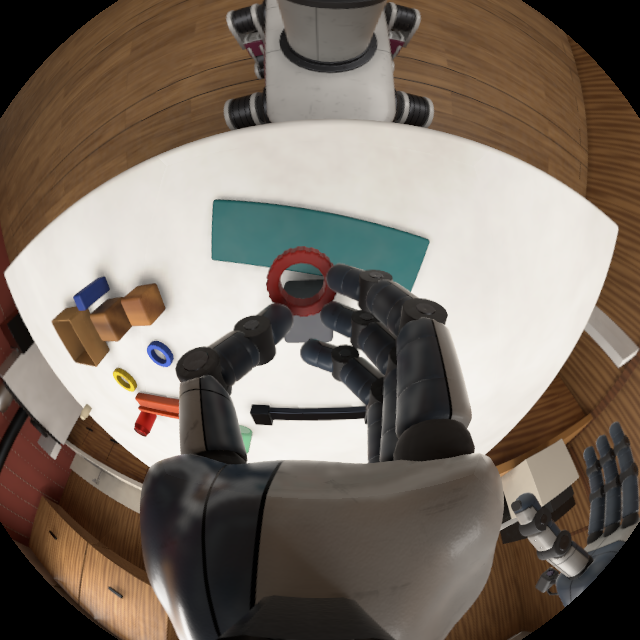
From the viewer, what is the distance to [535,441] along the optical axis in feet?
2.512

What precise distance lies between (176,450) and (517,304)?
1.154 metres

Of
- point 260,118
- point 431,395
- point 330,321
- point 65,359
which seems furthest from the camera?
point 65,359

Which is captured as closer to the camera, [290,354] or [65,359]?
[290,354]

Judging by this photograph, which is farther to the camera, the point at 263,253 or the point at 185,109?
the point at 185,109

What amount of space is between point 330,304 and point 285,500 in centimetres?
11.0

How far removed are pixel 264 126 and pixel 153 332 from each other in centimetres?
37.7

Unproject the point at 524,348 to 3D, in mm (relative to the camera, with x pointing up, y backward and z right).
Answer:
(-65, -368, 465)

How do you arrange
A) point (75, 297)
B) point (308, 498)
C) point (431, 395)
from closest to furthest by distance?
point (308, 498) < point (431, 395) < point (75, 297)

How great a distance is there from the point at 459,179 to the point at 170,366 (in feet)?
1.903

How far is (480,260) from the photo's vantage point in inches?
10.48

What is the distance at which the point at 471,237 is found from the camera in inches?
9.79

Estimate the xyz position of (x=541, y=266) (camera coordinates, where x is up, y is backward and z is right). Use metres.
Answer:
(0.095, -0.260, 0.393)

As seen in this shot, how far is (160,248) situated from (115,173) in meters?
1.244

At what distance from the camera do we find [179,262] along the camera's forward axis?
0.891 feet

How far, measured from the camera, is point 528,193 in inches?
7.77

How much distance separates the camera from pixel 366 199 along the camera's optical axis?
0.232 m

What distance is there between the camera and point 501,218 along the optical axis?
0.746 feet

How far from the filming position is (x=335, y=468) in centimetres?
3.5

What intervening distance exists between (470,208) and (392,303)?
25.9cm

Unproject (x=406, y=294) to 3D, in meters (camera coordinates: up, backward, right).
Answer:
(0.010, -0.086, 0.035)

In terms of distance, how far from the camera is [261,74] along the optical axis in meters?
0.396

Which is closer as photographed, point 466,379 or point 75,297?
point 75,297
